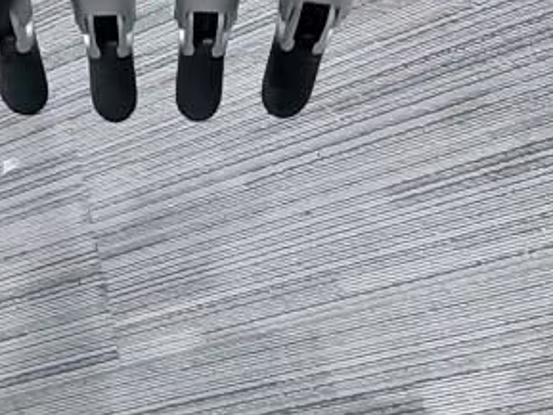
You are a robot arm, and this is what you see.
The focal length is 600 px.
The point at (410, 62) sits 0.66 m from the camera.
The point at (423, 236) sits 0.63 m from the camera.
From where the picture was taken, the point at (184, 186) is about 0.67 m away.
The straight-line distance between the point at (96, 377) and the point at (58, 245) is 0.16 m.
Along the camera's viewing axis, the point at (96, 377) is 0.64 m out.
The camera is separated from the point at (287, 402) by 0.61 m.
